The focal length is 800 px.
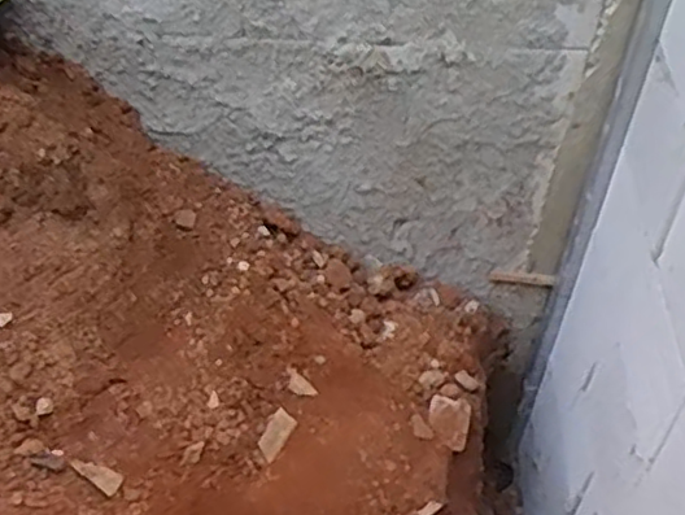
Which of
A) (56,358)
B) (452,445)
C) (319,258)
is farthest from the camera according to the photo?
(319,258)

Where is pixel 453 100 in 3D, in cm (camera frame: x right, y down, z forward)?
(20.7, -29.6, 152.3)

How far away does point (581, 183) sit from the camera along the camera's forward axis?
1.612 meters

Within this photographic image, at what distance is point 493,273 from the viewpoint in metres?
1.818

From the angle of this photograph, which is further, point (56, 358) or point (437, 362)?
point (437, 362)

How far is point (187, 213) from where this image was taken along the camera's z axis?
152.6 cm

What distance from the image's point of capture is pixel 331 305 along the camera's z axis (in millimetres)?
1635

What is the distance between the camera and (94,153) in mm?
1404

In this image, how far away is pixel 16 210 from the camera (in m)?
1.262

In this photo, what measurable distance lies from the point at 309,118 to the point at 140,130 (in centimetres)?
33.7

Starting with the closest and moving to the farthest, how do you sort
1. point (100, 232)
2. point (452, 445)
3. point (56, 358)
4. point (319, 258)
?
point (56, 358) < point (100, 232) < point (452, 445) < point (319, 258)

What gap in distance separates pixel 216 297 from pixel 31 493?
1.549ft

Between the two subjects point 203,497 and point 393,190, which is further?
point 393,190

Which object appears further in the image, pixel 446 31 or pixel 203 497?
pixel 446 31

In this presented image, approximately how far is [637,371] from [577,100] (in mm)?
512

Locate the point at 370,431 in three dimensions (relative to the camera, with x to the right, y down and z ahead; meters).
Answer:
(0.050, 0.319, 1.481)

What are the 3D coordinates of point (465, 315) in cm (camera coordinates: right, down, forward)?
(26.7, 12.8, 178.2)

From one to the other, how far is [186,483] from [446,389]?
590mm

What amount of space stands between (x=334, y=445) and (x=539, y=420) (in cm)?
73.8

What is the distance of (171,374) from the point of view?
52.94 inches

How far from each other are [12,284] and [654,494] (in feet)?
3.366

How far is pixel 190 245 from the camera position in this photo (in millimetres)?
1494

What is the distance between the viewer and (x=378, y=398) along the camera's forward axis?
1.531m
